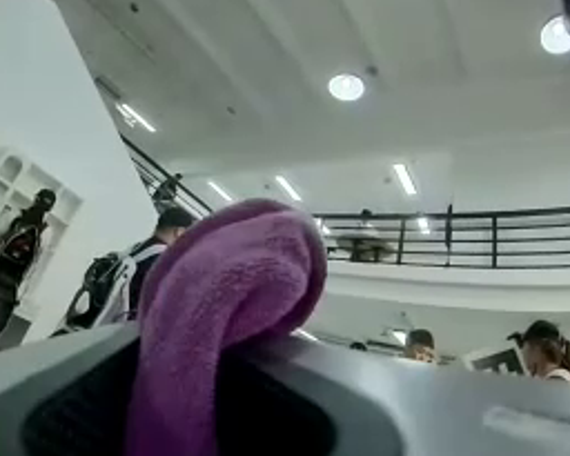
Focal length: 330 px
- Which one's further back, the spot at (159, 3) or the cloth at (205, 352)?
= spot at (159, 3)
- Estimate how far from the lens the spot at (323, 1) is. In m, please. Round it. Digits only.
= 3.9
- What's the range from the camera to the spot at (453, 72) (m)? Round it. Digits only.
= 4.6
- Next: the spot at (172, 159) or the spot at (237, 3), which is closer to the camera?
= spot at (237, 3)
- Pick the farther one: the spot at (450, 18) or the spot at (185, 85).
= spot at (185, 85)
